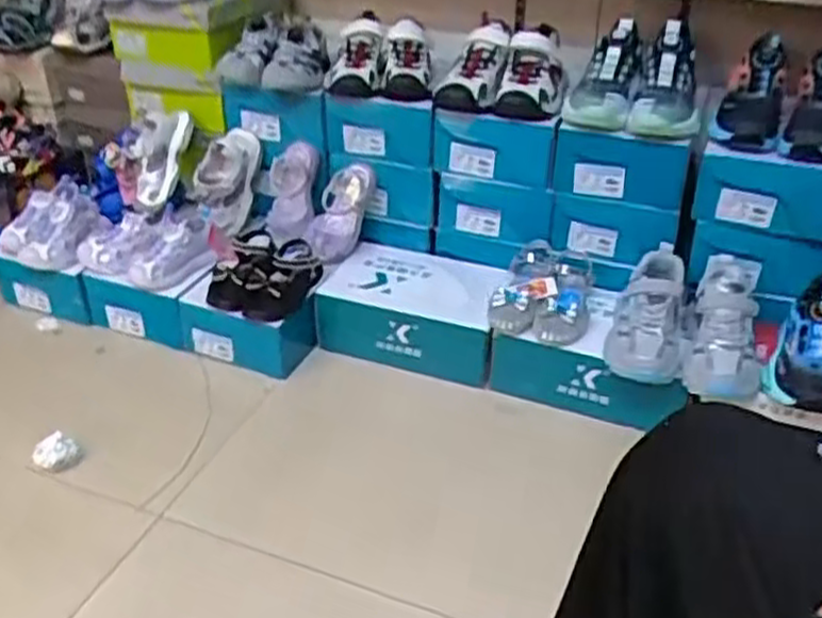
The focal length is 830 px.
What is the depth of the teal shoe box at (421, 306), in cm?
150.9
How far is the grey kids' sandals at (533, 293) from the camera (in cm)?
138.8
